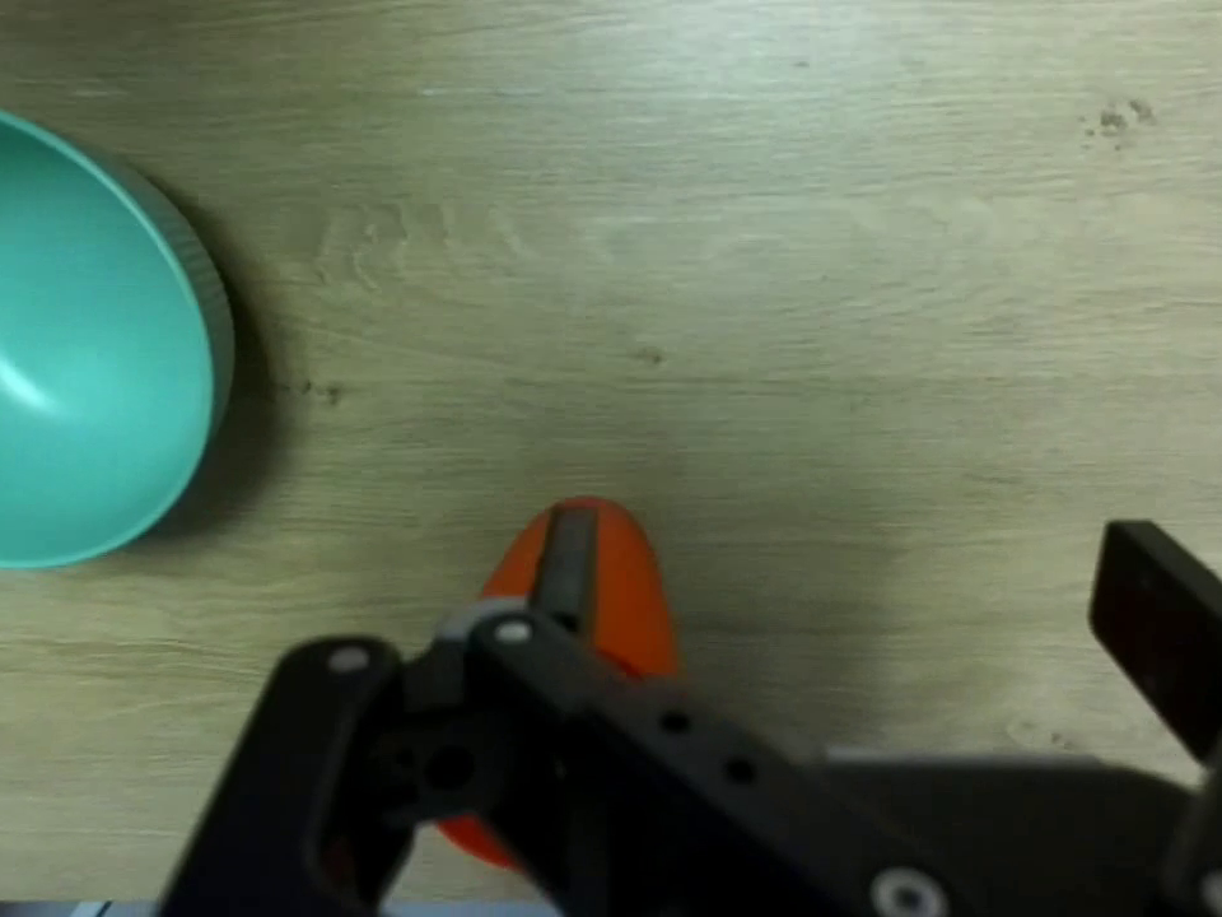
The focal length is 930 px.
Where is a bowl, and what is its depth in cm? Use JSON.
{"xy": [24, 280], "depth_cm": 34.0}
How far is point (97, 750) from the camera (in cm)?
42.2
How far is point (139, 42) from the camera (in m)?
0.316
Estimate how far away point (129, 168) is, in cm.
33.0
